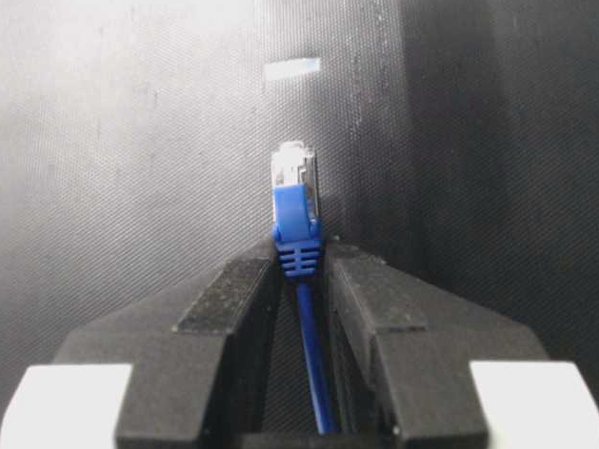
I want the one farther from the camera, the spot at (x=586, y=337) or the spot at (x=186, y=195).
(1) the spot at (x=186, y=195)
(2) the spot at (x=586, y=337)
(1)
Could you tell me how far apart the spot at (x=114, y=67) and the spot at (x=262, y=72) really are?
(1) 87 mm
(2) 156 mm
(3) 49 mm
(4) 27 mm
(3)
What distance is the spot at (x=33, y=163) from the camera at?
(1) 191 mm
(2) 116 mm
(1)
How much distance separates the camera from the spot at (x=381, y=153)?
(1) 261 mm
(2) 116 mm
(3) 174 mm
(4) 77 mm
(3)
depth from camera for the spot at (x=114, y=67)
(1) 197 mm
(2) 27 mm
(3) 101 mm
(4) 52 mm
(1)
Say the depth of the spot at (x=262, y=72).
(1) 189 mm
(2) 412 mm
(1)
